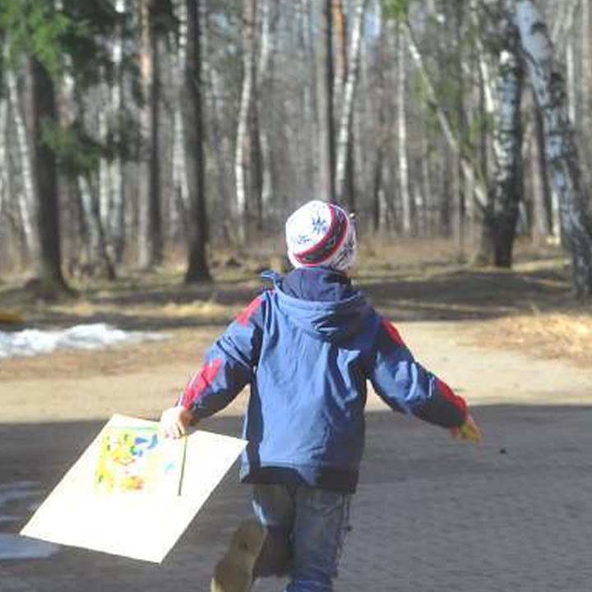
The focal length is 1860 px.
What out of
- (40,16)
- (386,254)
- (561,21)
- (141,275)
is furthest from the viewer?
(561,21)

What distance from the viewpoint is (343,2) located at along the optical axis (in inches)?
2034

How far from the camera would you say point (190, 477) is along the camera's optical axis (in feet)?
19.7

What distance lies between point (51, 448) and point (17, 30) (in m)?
16.5

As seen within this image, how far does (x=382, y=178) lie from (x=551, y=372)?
5158 cm

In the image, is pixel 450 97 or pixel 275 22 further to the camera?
pixel 275 22

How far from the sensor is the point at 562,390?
16521mm

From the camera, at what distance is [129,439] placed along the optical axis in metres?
6.12

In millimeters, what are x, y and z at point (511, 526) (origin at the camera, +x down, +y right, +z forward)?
(1181, 1101, 9540)

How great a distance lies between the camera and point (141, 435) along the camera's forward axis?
6.11 m

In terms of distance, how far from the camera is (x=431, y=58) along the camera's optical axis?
53.2m

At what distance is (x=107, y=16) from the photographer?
1145 inches

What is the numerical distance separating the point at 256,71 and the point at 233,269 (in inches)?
604

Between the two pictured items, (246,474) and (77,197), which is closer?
(246,474)

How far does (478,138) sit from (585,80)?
27669 millimetres

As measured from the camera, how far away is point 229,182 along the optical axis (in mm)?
67265

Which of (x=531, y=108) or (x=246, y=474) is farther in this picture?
(x=531, y=108)

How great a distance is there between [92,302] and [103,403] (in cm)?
1309

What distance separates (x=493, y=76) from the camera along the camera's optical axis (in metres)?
48.3

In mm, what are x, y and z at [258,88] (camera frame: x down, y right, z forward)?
(-6285, -1132, 56419)

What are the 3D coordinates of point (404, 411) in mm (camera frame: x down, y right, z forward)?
(366, 343, 5908)

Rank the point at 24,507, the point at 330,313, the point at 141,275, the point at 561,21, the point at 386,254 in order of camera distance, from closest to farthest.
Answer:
the point at 330,313
the point at 24,507
the point at 141,275
the point at 386,254
the point at 561,21
